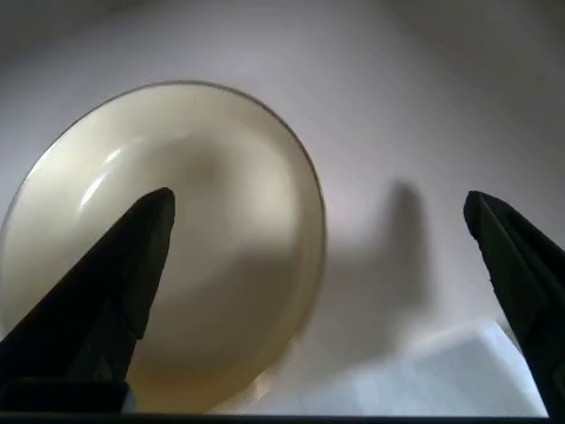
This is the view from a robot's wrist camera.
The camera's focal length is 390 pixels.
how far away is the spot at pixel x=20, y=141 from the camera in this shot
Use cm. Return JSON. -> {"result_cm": 22.3}
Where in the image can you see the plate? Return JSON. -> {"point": [215, 236]}
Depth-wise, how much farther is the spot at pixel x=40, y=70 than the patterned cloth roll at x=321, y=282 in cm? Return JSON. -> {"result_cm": null}
